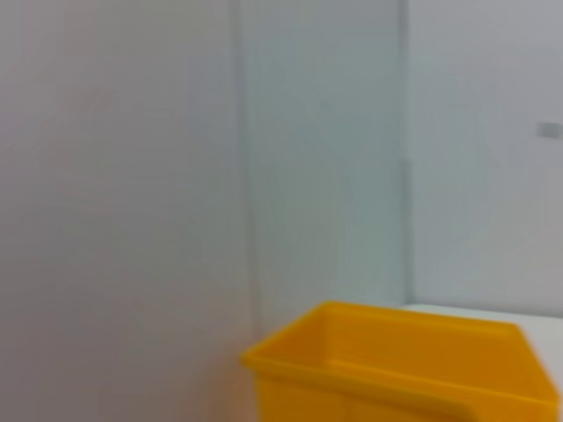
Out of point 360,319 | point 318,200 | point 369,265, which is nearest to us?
point 360,319

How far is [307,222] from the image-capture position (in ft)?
1.950

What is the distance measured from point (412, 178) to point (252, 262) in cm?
42.0

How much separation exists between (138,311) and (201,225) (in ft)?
0.301

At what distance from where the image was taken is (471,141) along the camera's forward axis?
786mm

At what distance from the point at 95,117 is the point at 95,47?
0.156 feet

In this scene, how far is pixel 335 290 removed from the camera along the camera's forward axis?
0.654 metres

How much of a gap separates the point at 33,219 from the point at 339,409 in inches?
9.90

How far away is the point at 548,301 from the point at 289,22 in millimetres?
534

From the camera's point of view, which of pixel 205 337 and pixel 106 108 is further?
pixel 205 337

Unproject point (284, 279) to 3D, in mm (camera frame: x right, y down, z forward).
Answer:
(10, 69, 560)

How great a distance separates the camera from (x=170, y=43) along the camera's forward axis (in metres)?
0.424

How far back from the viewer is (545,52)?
2.349 feet

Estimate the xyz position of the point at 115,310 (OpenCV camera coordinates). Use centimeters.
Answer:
(-11.5, 7.0, 38.7)

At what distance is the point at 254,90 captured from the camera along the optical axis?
512 millimetres

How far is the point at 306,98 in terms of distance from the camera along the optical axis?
0.589m

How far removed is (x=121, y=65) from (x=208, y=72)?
9.1 cm

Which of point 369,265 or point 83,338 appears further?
point 369,265

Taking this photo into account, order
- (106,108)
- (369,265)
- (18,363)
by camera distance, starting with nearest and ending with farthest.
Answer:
1. (18,363)
2. (106,108)
3. (369,265)

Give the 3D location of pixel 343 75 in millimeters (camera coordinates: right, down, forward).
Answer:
(84, -171, 662)

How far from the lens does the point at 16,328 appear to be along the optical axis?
0.331 m

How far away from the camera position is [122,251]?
39.1 centimetres

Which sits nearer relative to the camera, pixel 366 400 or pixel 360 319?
pixel 366 400
